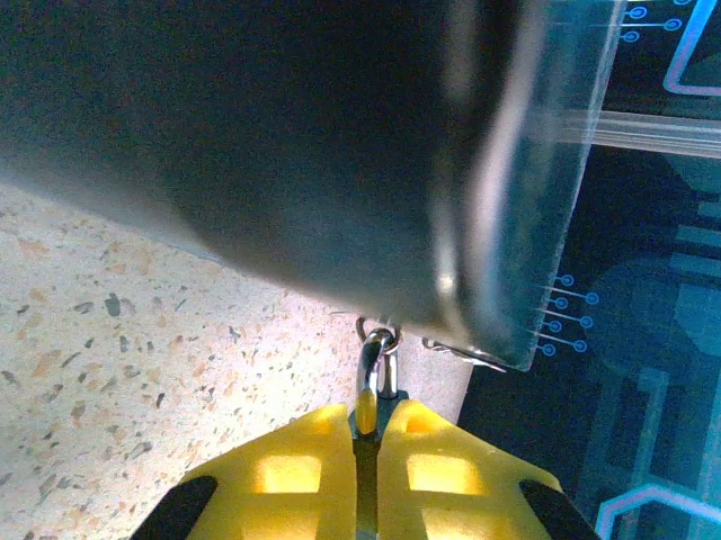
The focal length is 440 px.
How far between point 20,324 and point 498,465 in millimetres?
80

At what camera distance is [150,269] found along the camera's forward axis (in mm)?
93

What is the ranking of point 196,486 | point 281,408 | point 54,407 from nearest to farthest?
point 196,486
point 54,407
point 281,408

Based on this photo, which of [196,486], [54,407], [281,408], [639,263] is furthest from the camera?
[639,263]

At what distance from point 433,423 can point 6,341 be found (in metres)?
0.074

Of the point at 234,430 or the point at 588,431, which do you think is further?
the point at 588,431

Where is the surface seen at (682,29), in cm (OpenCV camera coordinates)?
(37.8, -28.2, 51.0)

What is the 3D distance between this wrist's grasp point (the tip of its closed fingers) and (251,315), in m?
0.052

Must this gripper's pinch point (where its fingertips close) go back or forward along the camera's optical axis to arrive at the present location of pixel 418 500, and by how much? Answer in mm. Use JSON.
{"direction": "back", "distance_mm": 36}

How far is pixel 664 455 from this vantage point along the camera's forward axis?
0.564 metres

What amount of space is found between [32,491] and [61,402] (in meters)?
0.017

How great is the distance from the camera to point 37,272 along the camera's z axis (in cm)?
7.3

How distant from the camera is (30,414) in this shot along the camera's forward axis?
0.077 meters

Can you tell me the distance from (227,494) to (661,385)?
0.689m

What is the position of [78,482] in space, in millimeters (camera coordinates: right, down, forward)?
(-58, 44, 89)

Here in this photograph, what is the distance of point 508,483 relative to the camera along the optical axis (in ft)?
0.200

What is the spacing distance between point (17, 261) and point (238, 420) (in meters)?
0.083

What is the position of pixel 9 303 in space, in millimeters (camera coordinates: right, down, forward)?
(-57, 5, 70)

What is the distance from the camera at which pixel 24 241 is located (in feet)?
0.228

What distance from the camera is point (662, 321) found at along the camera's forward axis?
0.606 m

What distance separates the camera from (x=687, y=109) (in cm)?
62.2

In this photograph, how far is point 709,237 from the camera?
61.4cm

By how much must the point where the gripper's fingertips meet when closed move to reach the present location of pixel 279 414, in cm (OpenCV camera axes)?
(-3.0, 1.8, 6.4)

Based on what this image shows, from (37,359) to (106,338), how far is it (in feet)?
0.042

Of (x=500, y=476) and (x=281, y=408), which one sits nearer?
(x=500, y=476)

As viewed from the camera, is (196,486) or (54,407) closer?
(196,486)

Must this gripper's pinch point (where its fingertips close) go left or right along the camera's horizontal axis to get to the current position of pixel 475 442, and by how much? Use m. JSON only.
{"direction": "right", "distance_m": 0.018}
